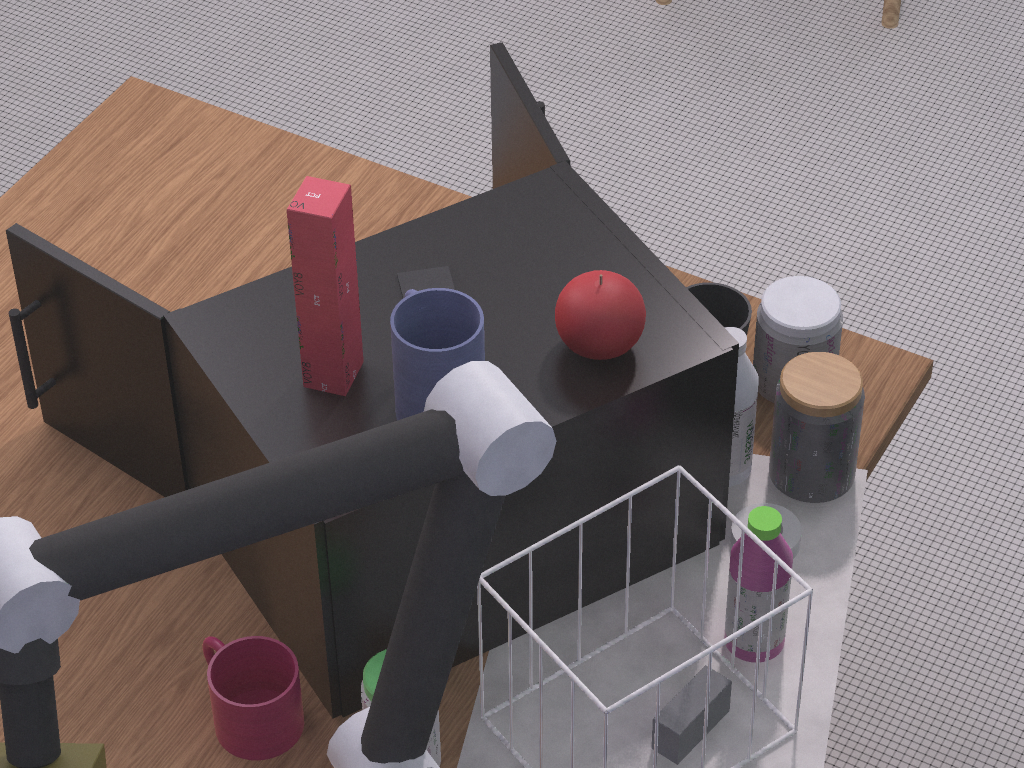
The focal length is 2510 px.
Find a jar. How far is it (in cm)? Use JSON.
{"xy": [816, 427], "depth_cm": 240.1}
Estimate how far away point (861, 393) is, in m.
2.414
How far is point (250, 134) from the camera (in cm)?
290.8
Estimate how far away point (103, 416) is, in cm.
247.9
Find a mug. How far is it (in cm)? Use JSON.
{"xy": [432, 342], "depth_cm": 219.9}
